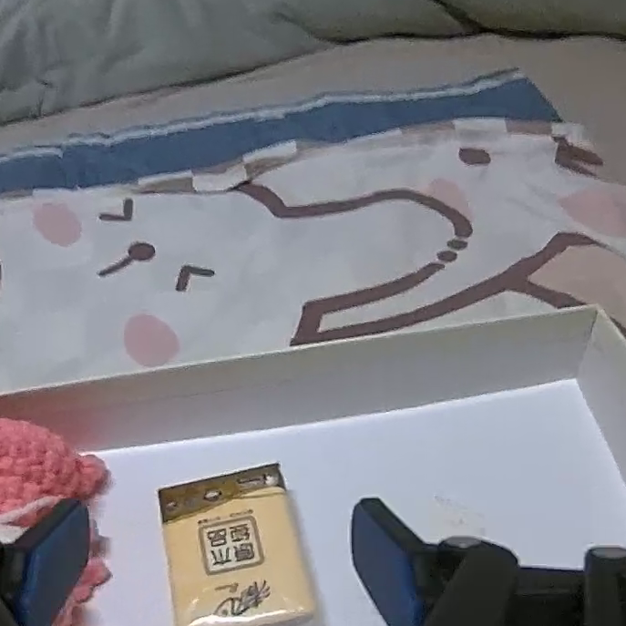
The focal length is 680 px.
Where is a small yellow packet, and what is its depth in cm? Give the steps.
Pixel: (244, 597)
Edges: (169, 579), (302, 550)
Size in pixels = √((302 - 169)² + (579 - 550)²) = 136 px
Physical size ≈ 5.2 cm
Distance from the camera = focal length · physical size / size in pixels = 680 · 5.2 / 136 = 26.0 cm
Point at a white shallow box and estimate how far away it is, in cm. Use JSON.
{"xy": [528, 433], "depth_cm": 30.3}
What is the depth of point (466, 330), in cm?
29.8
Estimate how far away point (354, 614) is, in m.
0.26
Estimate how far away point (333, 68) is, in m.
0.59
